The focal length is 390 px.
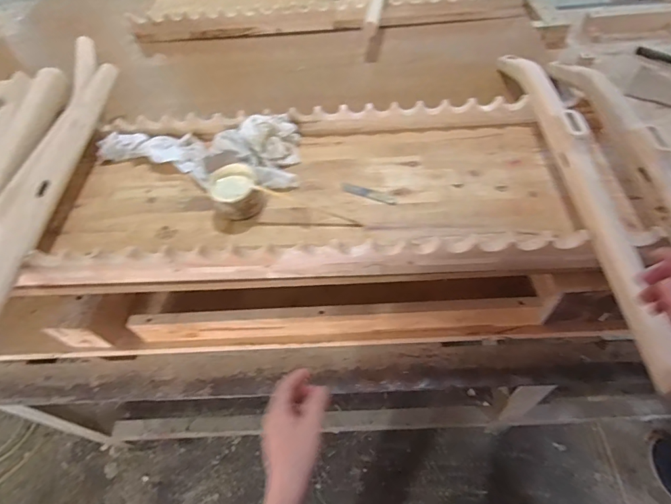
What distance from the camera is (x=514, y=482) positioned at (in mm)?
1156

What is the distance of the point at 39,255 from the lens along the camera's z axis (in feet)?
2.011

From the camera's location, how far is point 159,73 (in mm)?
1066

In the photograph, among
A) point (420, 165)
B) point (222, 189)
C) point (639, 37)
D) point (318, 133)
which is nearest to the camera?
point (222, 189)

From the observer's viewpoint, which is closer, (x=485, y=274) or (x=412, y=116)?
(x=485, y=274)

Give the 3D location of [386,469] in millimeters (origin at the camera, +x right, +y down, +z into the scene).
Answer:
(165, 692, 1227)

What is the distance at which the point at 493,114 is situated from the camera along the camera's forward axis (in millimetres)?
717

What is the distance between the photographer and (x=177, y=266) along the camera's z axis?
59.7 cm

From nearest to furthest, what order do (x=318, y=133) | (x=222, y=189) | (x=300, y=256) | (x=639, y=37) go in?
(x=300, y=256) → (x=222, y=189) → (x=318, y=133) → (x=639, y=37)

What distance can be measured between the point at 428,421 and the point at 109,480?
107.3 cm

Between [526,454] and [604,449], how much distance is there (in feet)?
0.809

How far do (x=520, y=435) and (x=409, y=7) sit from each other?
133.1 centimetres

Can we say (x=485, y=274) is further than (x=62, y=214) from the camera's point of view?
No

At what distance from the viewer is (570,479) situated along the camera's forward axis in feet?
3.744

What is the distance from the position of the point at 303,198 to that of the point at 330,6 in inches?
25.94

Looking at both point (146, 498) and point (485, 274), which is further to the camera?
point (146, 498)

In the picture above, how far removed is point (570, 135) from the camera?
22.50 inches

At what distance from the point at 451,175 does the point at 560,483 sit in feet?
3.542

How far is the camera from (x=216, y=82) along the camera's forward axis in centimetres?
99.0

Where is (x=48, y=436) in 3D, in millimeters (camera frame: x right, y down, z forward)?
(-972, 630, 1396)

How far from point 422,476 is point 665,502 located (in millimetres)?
701

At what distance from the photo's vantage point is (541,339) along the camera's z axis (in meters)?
0.661

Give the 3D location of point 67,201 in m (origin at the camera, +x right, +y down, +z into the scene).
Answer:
(-0.485, -0.093, 0.741)
